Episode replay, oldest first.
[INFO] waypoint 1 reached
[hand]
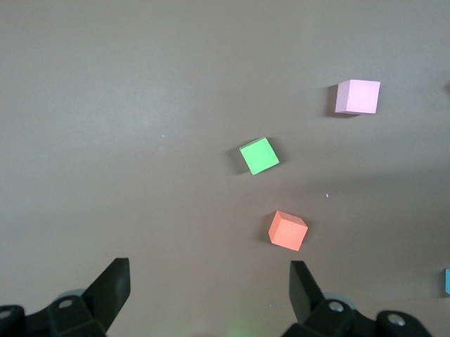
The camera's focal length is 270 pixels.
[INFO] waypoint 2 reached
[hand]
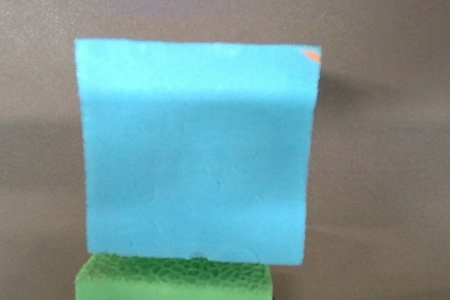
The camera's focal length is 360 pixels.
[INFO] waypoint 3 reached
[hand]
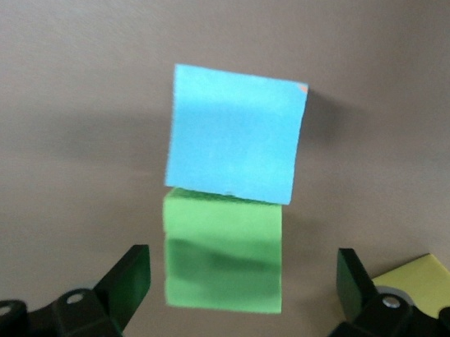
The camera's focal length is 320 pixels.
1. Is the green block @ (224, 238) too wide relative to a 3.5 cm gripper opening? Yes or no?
yes
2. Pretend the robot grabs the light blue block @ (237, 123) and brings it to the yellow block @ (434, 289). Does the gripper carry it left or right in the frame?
right
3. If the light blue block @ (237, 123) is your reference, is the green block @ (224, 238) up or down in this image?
down
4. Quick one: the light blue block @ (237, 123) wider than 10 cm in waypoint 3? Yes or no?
no
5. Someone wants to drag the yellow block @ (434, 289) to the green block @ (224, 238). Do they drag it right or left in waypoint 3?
left
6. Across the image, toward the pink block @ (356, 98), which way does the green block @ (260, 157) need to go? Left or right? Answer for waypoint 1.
right
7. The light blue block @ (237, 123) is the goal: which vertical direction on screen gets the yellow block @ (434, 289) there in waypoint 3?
up
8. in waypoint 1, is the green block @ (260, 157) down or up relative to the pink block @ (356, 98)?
down
